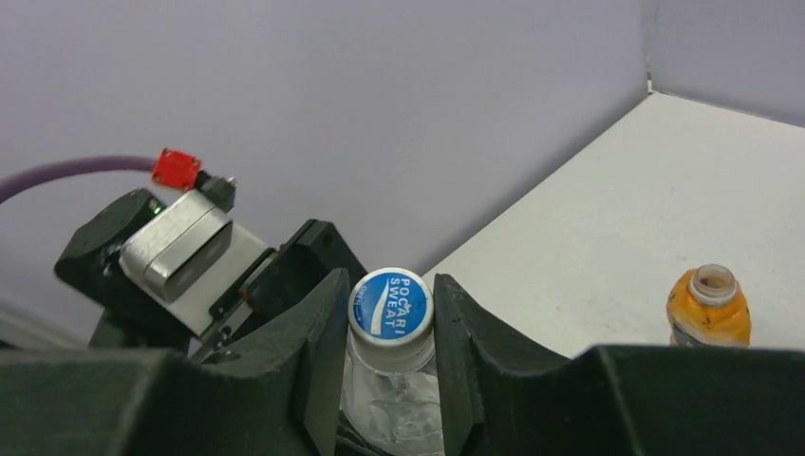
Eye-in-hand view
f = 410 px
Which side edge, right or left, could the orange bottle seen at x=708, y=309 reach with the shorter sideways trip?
right

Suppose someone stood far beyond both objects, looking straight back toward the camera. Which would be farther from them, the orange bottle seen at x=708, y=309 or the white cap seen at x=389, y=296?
the white cap

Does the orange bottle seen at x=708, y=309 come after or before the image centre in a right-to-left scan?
before

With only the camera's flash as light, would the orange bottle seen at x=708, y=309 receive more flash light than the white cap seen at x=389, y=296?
no

